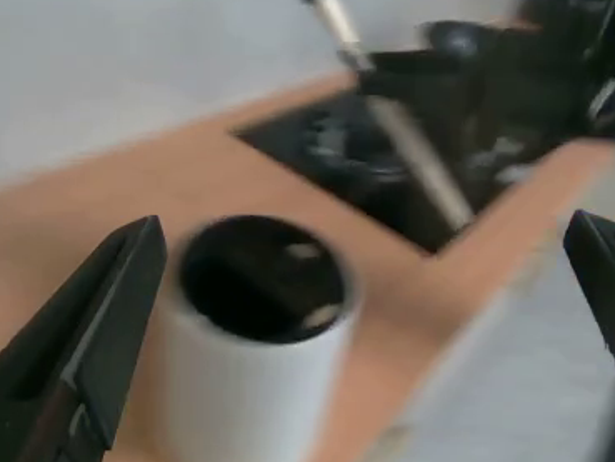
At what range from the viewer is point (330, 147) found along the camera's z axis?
1.020 metres

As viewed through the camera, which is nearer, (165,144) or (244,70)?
(165,144)

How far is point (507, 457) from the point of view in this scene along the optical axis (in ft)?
5.036

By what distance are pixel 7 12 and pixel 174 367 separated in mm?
525

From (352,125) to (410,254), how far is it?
38.7 cm

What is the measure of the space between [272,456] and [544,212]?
0.744 m

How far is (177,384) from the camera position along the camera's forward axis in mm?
415

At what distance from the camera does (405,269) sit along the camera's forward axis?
2.560 ft

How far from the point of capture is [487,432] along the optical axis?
1.576m

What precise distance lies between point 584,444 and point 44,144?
65.34 inches

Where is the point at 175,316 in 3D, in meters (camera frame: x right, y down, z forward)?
(-0.089, 0.058, 0.371)

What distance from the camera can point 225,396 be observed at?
390 mm

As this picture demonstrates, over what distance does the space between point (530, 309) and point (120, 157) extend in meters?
1.649

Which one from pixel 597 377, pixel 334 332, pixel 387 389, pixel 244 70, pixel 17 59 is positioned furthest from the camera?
pixel 597 377

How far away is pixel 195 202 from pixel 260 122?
0.299 metres

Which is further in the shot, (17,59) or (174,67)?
(174,67)

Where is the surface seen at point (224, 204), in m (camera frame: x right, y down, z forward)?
(-0.124, -0.039, 0.823)

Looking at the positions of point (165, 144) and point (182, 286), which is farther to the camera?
point (165, 144)

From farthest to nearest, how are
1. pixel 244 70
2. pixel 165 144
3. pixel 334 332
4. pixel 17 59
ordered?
pixel 244 70 → pixel 165 144 → pixel 17 59 → pixel 334 332

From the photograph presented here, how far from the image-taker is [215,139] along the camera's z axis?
980 millimetres

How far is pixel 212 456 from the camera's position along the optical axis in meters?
0.444

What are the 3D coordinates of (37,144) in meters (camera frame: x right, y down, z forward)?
(-0.389, -0.125, 0.802)

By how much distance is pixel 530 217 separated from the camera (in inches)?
37.80
